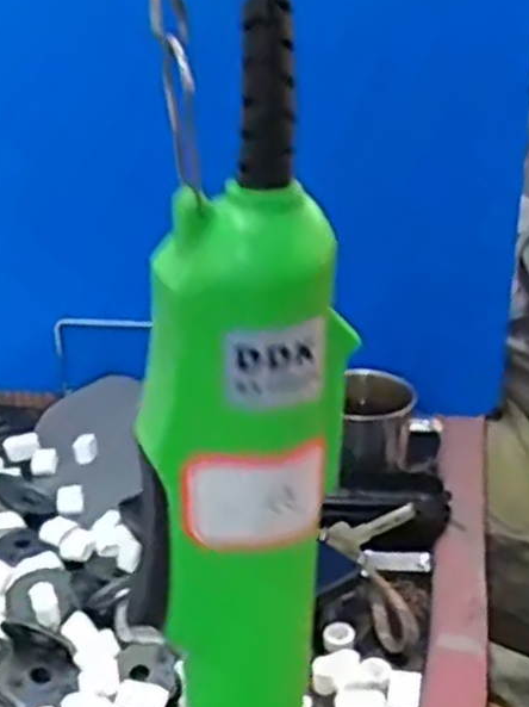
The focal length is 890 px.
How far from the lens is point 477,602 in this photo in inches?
20.28

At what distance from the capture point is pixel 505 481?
1052mm

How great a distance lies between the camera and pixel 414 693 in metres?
0.444

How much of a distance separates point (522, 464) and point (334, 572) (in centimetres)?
61.8

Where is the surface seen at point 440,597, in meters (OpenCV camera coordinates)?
(0.104, 0.144, 0.517)

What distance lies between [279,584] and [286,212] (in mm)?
89

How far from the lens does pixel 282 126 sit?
17.2 centimetres

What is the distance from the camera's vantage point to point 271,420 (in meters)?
0.181

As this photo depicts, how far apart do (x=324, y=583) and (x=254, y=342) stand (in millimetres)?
347

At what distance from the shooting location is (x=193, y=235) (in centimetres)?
17.2

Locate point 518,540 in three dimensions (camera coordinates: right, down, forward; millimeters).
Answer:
(291, 214, 1008)

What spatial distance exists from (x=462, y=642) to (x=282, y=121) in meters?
0.387

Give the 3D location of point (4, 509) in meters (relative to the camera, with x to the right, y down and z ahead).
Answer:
(-0.180, 0.108, 0.604)

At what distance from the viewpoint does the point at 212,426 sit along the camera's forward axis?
18.0 centimetres

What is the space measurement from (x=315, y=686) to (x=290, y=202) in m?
0.349

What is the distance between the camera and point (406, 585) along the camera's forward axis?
539 millimetres

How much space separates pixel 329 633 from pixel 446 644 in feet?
0.211

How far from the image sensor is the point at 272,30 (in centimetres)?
16.5
